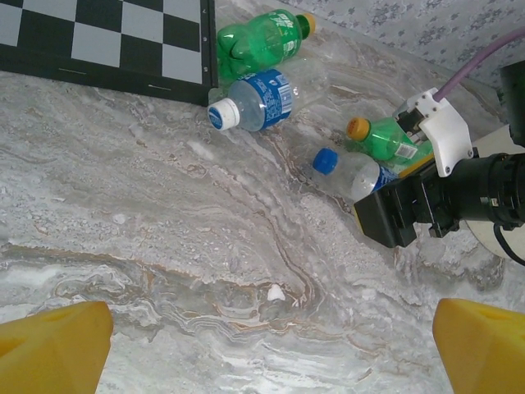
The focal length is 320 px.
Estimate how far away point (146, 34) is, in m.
0.33
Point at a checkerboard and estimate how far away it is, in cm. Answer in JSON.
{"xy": [152, 44], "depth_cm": 32.7}
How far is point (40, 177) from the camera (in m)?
0.29
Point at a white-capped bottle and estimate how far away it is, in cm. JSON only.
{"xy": [265, 98], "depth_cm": 34.4}
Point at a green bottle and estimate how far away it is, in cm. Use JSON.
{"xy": [252, 47], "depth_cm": 37.0}
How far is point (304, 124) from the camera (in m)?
0.44
